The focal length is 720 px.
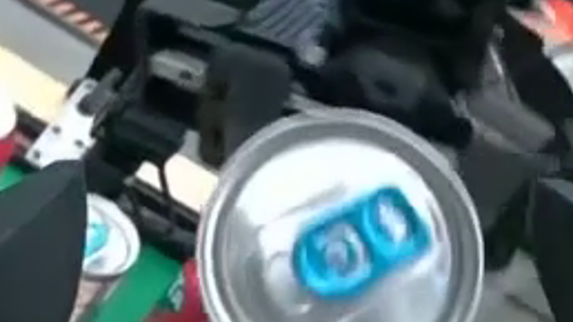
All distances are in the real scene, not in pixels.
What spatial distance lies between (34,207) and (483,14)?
0.580 ft

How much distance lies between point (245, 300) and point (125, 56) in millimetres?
1131

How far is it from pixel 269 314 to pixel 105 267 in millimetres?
238

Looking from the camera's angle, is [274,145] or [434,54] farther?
[434,54]

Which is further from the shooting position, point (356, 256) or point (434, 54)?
point (434, 54)

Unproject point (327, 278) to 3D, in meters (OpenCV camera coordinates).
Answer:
(0.007, 0.022, 0.138)

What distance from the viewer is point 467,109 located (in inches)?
9.75

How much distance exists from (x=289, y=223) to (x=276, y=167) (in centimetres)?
1.1

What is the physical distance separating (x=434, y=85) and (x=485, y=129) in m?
0.023

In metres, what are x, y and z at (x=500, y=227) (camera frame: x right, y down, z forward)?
(0.070, 0.021, 0.244)

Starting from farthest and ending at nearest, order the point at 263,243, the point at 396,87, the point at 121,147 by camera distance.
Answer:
the point at 121,147, the point at 396,87, the point at 263,243

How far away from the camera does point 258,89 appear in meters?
0.242

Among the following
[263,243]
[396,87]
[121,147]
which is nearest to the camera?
[263,243]

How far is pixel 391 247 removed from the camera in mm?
141

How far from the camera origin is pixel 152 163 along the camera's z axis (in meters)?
0.770

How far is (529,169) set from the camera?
23.1cm

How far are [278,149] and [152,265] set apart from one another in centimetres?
66.1

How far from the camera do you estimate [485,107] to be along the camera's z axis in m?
0.249

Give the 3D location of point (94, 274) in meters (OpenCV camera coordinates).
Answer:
(-0.094, 0.055, 0.353)

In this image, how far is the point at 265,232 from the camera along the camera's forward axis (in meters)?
0.139

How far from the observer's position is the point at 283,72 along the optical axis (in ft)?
0.783

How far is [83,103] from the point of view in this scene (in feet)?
2.827
